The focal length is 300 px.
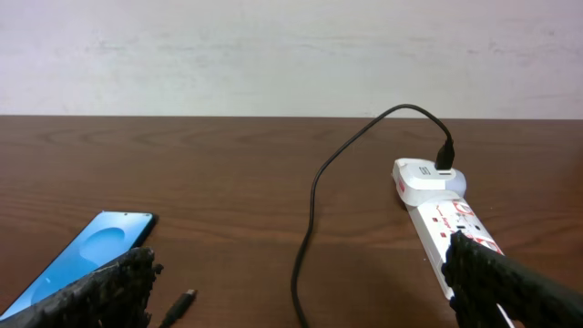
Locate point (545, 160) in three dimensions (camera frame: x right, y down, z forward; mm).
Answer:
(392, -3, 447)

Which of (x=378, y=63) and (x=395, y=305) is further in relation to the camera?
(x=378, y=63)

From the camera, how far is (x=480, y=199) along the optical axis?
1.224 ft

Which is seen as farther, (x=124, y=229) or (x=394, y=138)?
(x=394, y=138)

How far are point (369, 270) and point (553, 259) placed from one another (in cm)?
18.4

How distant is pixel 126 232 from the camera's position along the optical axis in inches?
12.80

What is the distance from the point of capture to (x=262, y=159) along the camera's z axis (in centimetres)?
46.8

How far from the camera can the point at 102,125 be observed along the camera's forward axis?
0.598 metres

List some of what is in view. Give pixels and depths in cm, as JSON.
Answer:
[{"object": "white socket", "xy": [446, 214], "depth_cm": 30.2}]

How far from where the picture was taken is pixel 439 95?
22.07 inches

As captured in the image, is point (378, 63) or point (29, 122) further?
point (29, 122)

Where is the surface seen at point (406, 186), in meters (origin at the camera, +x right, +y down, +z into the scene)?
(0.127, 0.025, 0.318)

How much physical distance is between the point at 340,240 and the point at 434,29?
411 millimetres

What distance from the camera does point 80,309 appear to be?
6.5cm

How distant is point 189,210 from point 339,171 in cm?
21.3

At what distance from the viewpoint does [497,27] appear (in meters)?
0.495

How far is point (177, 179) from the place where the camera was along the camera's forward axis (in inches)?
16.87

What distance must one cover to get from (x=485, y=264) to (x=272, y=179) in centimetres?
35.2
